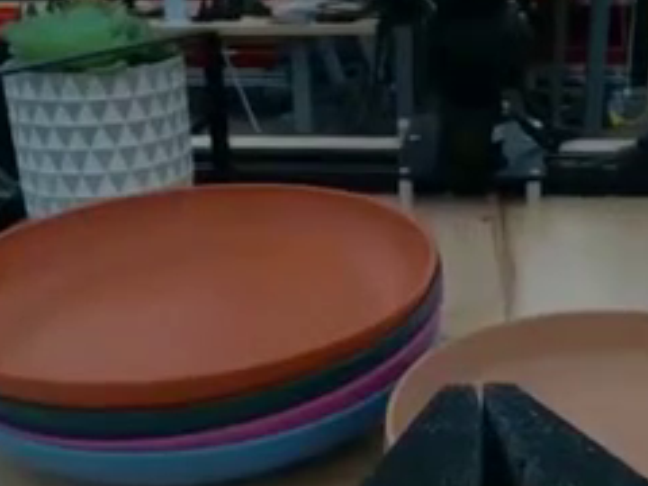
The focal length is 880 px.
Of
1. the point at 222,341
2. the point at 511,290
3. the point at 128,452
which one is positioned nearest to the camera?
the point at 128,452

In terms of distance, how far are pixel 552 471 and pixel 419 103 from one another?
2.222ft

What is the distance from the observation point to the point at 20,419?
0.303 meters

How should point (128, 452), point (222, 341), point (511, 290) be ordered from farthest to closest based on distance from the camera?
1. point (511, 290)
2. point (222, 341)
3. point (128, 452)

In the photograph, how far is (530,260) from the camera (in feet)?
2.073

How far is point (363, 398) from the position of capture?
31.6 centimetres

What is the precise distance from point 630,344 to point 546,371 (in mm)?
39

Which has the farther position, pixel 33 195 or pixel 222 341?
pixel 33 195

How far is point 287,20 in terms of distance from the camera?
111.05 inches

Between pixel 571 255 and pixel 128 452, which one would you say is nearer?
pixel 128 452

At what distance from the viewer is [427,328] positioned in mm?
345

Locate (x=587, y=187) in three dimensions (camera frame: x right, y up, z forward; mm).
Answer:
(240, 50, 778)

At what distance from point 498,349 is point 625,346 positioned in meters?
0.058

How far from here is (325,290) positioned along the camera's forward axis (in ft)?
1.371

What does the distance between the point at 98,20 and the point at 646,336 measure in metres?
0.473

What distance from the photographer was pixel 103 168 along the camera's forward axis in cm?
66.5

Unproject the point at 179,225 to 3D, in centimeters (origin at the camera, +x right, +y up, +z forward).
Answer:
(-7.3, 0.8, 46.0)

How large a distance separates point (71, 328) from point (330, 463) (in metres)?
0.135

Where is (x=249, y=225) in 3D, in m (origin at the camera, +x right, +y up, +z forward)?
(-0.037, 0.009, 0.465)

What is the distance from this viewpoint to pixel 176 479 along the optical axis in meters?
0.303

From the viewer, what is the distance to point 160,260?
1.463ft

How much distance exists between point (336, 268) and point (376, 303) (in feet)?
0.128
